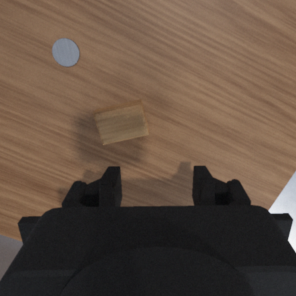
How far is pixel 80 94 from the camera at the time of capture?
0.19 m

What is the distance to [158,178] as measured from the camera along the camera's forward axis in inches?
8.43

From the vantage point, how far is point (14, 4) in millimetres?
175

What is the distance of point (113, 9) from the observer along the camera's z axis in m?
0.17

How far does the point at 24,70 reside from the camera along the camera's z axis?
0.620 ft

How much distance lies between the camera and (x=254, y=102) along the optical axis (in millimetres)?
191

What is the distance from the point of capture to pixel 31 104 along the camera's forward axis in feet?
0.65

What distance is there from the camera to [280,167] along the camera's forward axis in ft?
0.68
